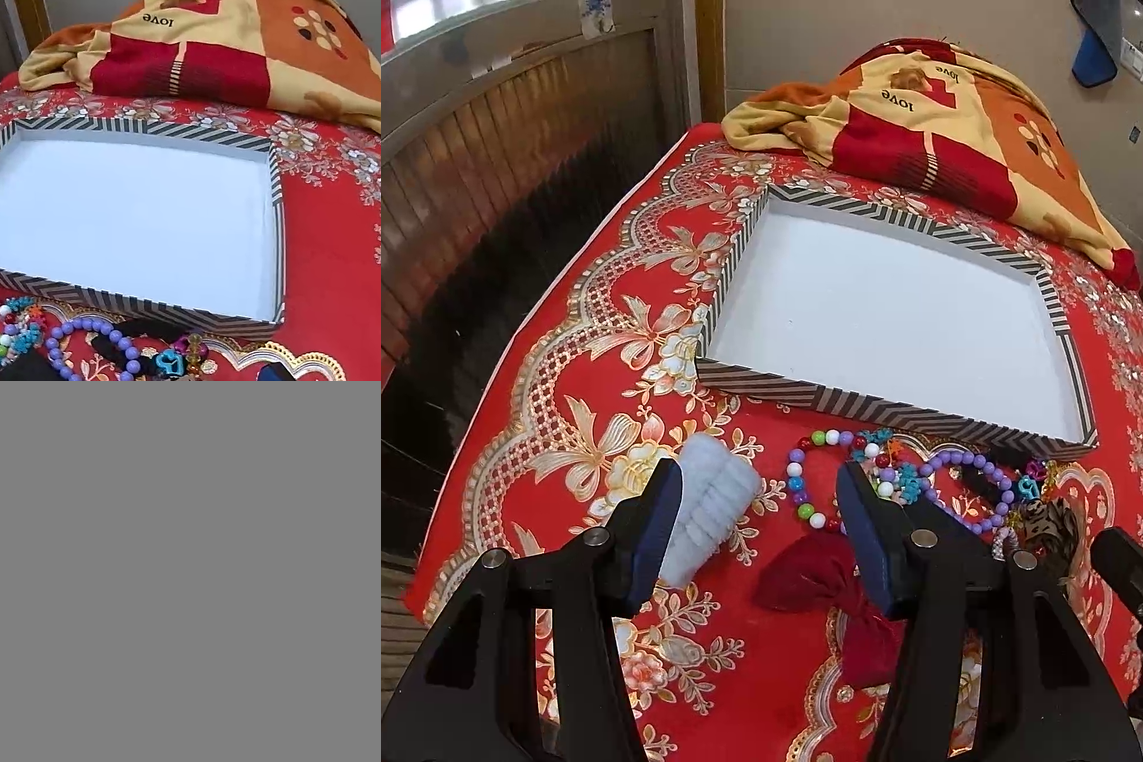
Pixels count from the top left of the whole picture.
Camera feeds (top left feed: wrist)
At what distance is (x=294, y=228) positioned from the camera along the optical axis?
0.32 metres

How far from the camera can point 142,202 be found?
0.33 metres

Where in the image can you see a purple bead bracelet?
[95,345]

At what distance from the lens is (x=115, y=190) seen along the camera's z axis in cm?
33.8

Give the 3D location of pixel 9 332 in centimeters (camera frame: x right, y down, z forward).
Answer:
(-13.2, 10.2, 19.7)

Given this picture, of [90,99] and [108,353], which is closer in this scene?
[108,353]

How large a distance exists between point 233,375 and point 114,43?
0.53 meters

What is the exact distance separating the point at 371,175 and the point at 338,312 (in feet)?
0.77

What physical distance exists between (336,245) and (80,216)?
0.857 feet

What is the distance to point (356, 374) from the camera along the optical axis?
21.4 centimetres

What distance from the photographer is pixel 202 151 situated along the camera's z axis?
39.3 cm

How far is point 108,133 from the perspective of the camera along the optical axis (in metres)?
0.39

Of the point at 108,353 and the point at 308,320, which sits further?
the point at 308,320

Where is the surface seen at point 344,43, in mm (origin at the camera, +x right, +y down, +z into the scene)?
(333, -321, 584)

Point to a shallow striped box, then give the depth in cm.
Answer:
[100,294], 21.1 cm

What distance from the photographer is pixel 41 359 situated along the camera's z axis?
0.19 m

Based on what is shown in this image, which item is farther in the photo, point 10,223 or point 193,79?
point 193,79

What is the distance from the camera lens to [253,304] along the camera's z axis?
253mm

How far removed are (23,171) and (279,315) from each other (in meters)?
0.32
